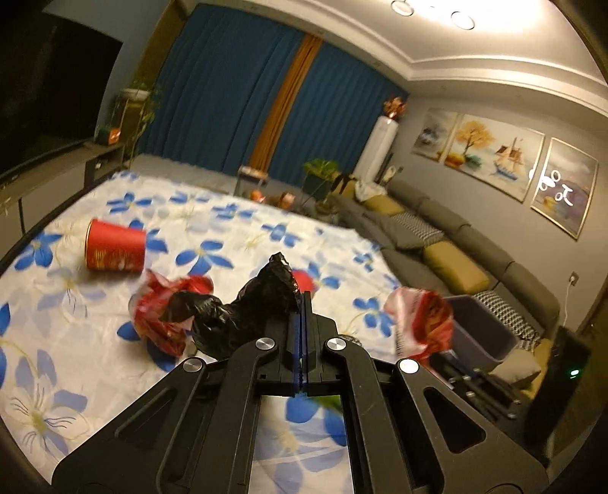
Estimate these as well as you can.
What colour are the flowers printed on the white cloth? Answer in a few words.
Mostly blue
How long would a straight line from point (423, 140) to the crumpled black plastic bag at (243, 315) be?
347cm
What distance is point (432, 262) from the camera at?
175cm
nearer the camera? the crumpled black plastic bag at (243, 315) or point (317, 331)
point (317, 331)
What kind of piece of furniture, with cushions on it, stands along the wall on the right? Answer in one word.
Sofa
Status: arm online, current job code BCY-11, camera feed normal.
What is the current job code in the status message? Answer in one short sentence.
The current job code is BCY-11.
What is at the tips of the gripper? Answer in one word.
Bag
